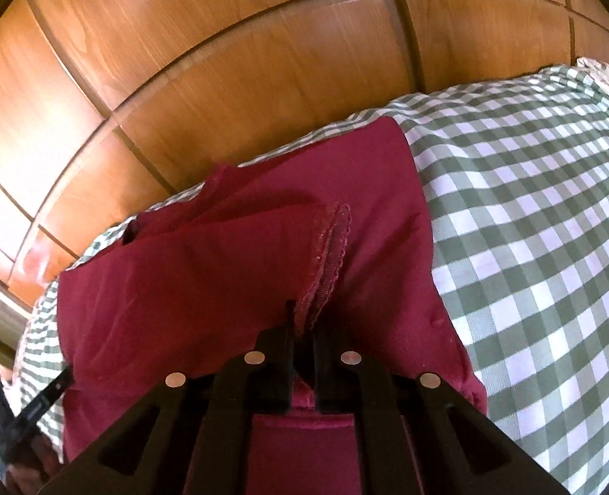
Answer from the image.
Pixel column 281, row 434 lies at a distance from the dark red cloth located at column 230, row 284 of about 86 mm.
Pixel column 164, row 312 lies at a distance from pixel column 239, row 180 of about 122 mm.
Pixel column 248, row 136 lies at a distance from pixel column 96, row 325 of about 295 mm.
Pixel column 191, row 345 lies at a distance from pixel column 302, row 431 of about 77 mm.
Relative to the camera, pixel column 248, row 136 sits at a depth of 323 mm.
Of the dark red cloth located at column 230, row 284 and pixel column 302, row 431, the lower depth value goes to pixel column 302, row 431.
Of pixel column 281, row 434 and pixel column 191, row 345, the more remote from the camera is pixel column 191, row 345.
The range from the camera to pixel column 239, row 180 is 206 mm.
